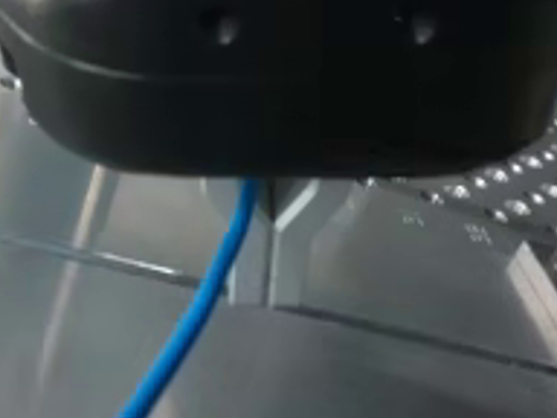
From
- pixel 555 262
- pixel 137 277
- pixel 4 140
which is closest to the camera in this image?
pixel 137 277

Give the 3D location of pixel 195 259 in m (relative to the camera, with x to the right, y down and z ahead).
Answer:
(-0.017, 0.011, 0.184)

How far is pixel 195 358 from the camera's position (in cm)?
15.7

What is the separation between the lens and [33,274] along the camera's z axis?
160 mm

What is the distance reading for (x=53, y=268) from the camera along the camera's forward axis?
164 millimetres

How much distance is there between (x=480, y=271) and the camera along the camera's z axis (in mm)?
226

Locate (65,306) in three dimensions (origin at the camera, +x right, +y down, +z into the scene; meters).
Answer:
(-0.038, 0.017, 0.155)

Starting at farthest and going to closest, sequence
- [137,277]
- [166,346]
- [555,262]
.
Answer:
[555,262] > [137,277] > [166,346]

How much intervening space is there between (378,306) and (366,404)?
0.115 ft

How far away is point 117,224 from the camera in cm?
18.5

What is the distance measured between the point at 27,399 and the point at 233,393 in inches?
1.44

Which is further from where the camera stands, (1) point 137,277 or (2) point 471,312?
(2) point 471,312

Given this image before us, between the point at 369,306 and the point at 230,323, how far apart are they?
0.123 feet

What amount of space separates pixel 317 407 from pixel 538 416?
0.051m

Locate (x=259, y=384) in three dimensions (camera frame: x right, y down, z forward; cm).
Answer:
(-0.3, 3.1, 15.6)

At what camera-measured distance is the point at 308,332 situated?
176 millimetres

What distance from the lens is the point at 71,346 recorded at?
0.146 metres

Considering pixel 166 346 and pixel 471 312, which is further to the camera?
pixel 471 312

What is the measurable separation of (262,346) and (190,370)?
0.062ft

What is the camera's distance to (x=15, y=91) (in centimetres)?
22.1

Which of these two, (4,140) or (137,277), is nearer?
(137,277)

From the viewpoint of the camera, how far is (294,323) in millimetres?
177
